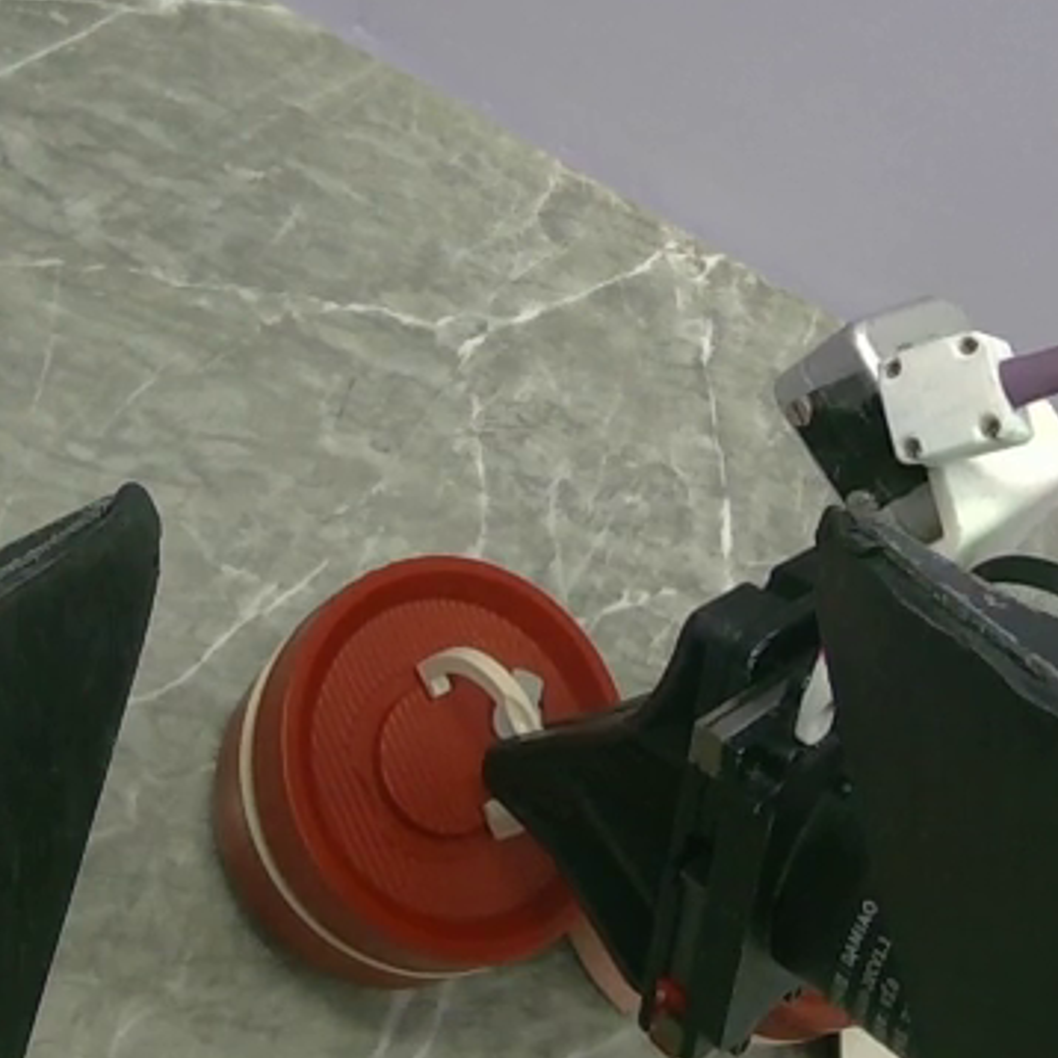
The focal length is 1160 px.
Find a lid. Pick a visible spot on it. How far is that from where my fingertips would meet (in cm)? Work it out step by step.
Where the fingertips would meet: pixel (481, 526), depth ≈ 14.9 cm
Lid: pixel (364, 781), depth ≈ 31.7 cm
Ahead = object depth - fingertip depth = 31.7 - 14.9 = 16.8 cm
Right of the fingertips ≈ -3.9 cm
Down from the fingertips ≈ 9.0 cm
Straight-line distance = sqrt(ahead^2 + right^2 + down^2) = sqrt(16.8^2 + (-3.9)^2 + 9.0^2) = 19.5 cm
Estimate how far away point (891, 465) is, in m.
0.201
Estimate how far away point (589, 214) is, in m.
0.609
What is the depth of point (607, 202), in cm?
62.4
